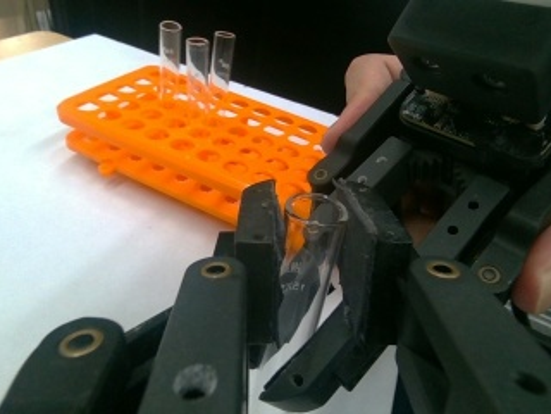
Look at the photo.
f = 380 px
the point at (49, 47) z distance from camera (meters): 0.474
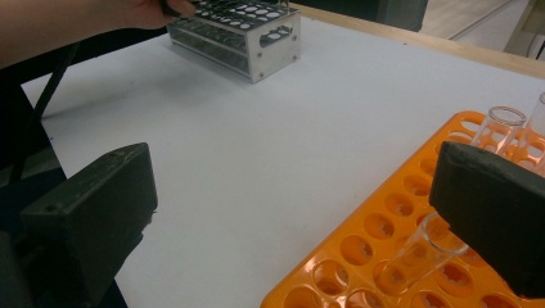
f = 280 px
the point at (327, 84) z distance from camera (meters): 0.384
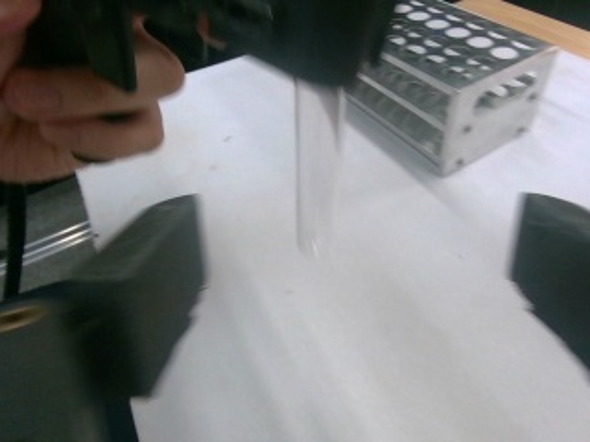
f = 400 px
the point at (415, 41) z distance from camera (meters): 0.302
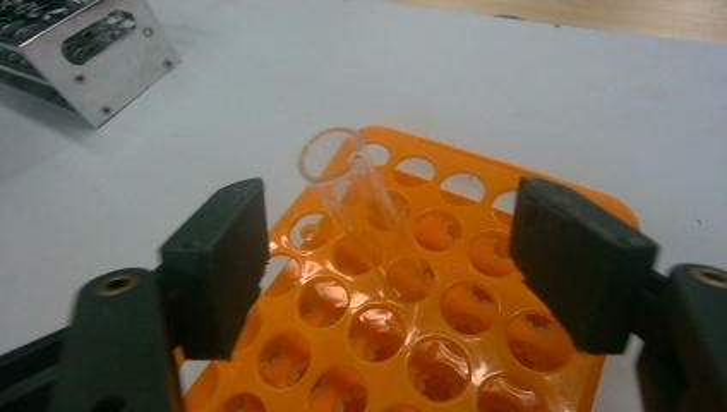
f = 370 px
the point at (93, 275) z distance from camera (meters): 0.220
